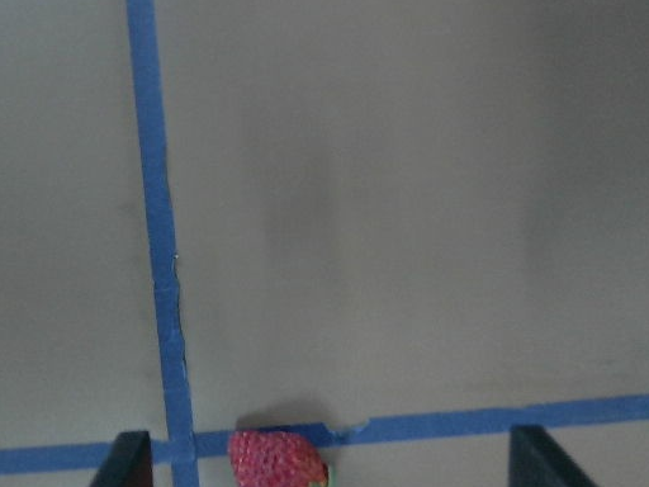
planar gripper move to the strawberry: 0.5 in to the left, 1.1 in down
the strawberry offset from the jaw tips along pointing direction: 1.3 in
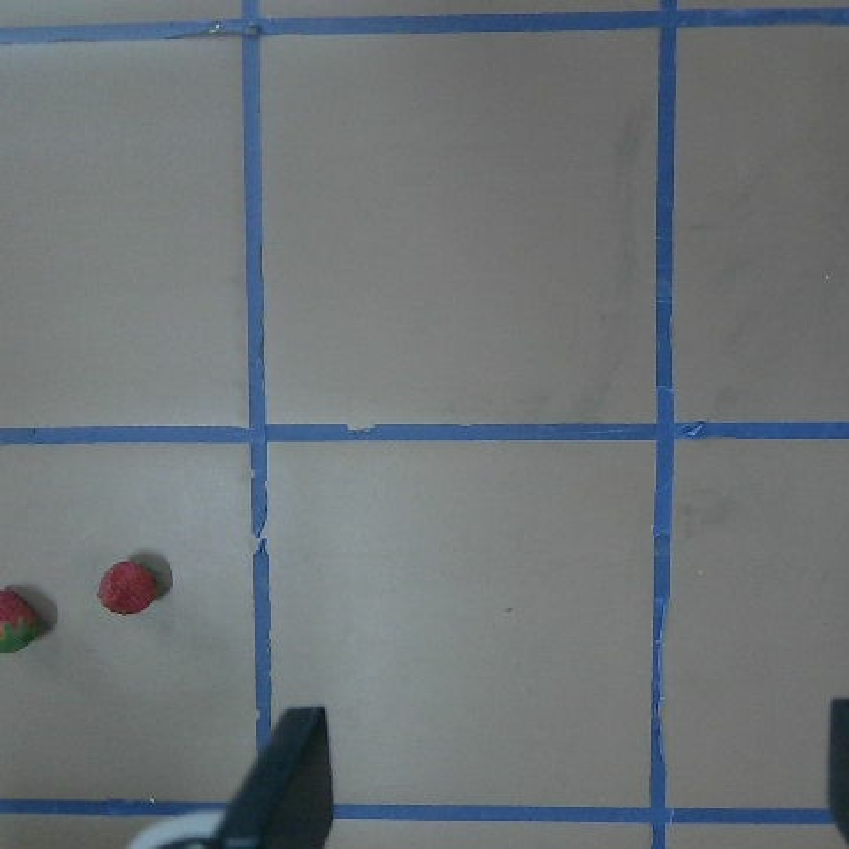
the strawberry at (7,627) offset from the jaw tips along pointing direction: 12.1 in
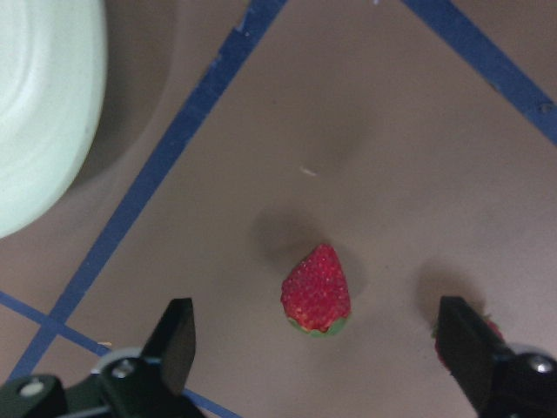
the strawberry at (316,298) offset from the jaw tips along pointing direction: 0.4 in
